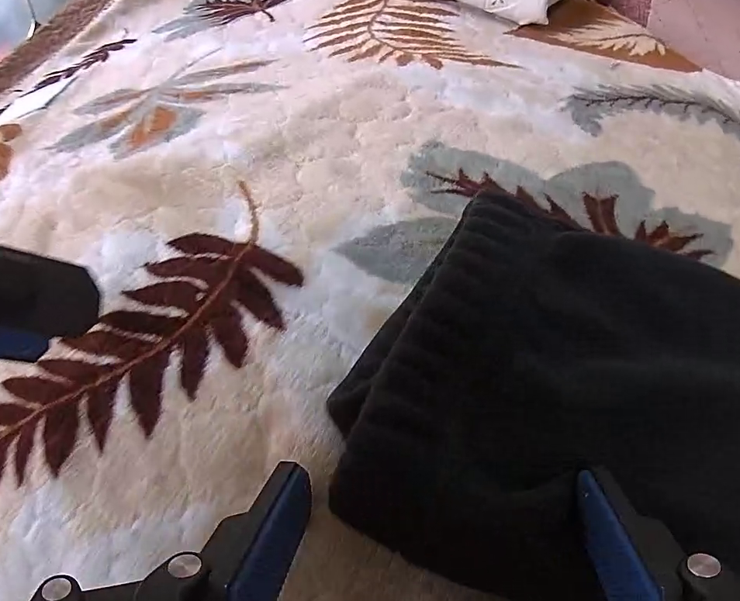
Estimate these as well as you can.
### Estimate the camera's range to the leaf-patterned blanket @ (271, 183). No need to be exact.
20 cm from the camera.

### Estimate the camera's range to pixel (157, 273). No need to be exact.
17 cm from the camera.

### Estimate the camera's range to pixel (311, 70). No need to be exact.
28 cm from the camera.

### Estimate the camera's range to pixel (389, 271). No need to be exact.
17 cm from the camera.

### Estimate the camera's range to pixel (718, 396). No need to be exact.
10 cm from the camera.

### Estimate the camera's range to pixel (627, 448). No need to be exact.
10 cm from the camera.

